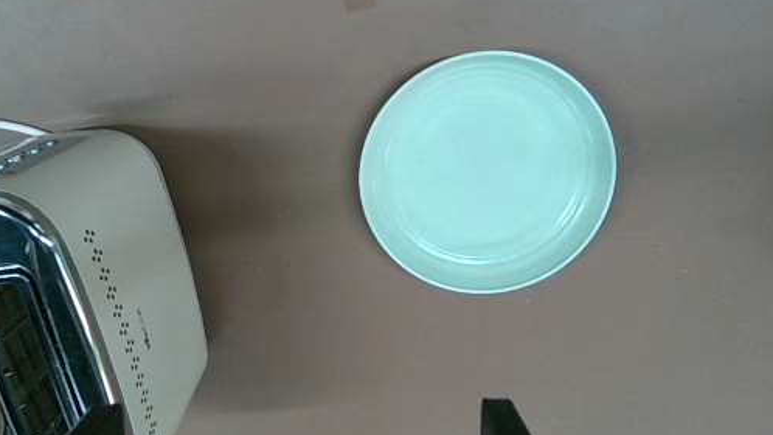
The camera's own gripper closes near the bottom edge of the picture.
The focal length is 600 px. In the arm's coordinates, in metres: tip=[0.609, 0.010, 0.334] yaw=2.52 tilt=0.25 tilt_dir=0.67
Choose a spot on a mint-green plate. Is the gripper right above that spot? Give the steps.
Mint-green plate: at (489, 153)
Going straight down, the gripper lands at: (360, 126)
Gap right in the image: about 0.104 m
Gap up in the image: about -0.020 m
Image right, in the arm's axes = (cos(yaw), sin(yaw)) = (cos(2.52), sin(2.52)) = (-0.813, 0.582)
Image up, in the arm's axes = (-sin(yaw), cos(yaw)) = (-0.582, -0.813)
Move = gap right * image right + gap up * image up = 0.104 * (-0.813, 0.582) + (-0.020) * (-0.582, -0.813) = (-0.073, 0.077) m
Target = tip + move = (0.609, 0.010) + (-0.073, 0.077) = (0.536, 0.087) m
Length of the move = sqrt((-0.073)^2 + 0.077^2) = 0.106 m
Lined up (within 0.02 m)? 0.106 >= 0.02, so no
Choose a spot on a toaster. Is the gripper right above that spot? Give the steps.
Toaster: at (41, 246)
Going straight down, the gripper lands at: (360, 126)
Gap right in the image: about -0.171 m
Gap up in the image: about -0.023 m
Image right, in the arm's axes = (cos(yaw), sin(yaw)) = (cos(2.52), sin(2.52)) = (-0.813, 0.582)
Image up, in the arm's axes = (-sin(yaw), cos(yaw)) = (-0.582, -0.813)
Move = gap right * image right + gap up * image up = -0.171 * (-0.813, 0.582) + (-0.023) * (-0.582, -0.813) = (0.152, -0.081) m
Target = tip + move = (0.609, 0.010) + (0.152, -0.081) = (0.761, -0.071) m
Length of the move = sqrt(0.152^2 + (-0.081)^2) = 0.172 m
Lined up (within 0.02 m)? 0.172 >= 0.02, so no
